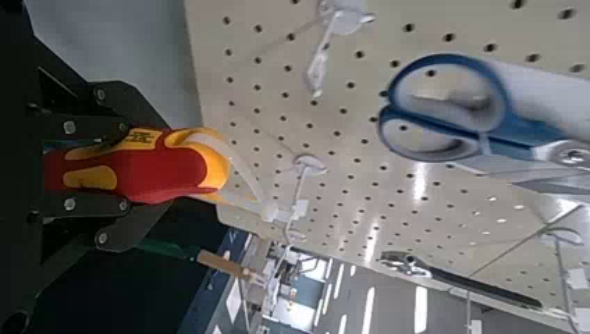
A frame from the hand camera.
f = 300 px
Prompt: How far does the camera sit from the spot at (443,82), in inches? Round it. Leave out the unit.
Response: 6

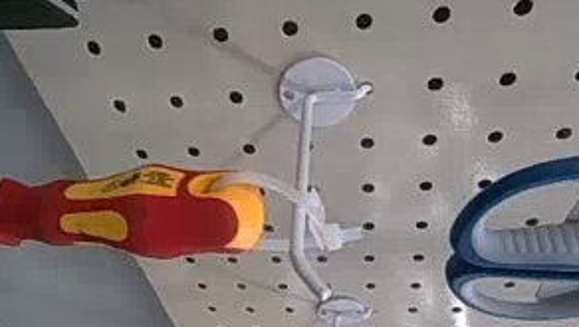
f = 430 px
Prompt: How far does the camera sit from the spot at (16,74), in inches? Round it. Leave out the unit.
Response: 10

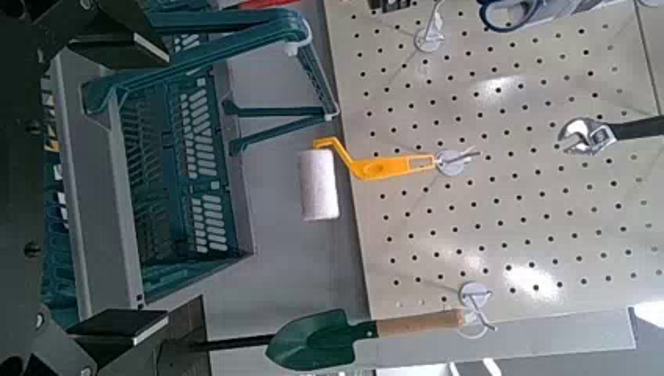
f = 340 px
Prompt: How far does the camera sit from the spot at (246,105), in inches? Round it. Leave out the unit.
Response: 21

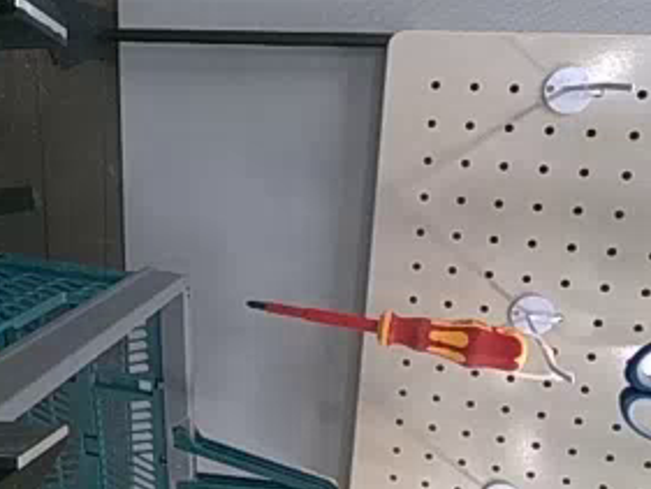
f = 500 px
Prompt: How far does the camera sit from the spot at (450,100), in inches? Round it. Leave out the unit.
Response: 15

